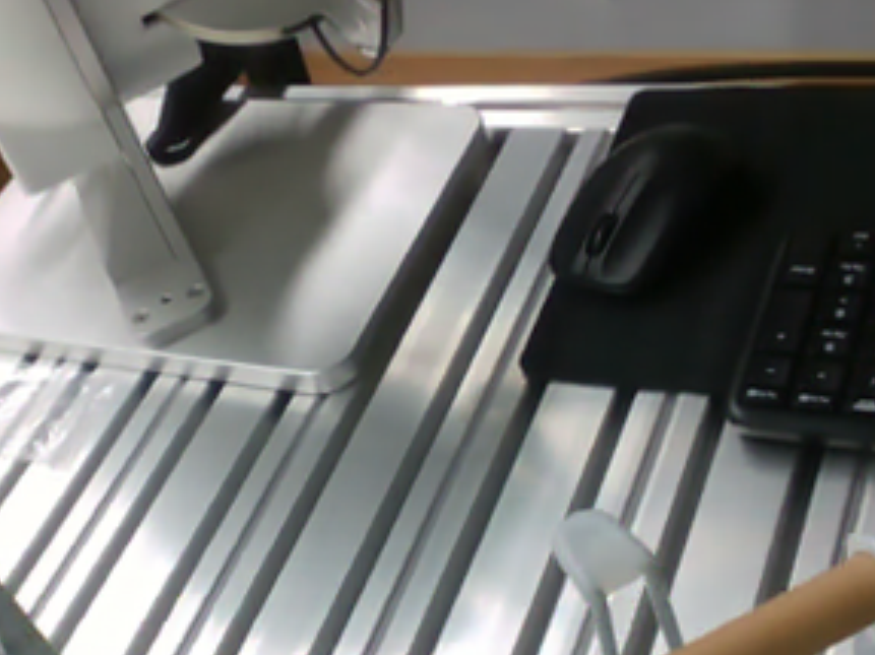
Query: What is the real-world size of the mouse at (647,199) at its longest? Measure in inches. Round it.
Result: 4 in.
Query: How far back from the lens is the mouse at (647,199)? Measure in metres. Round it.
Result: 0.62 m.
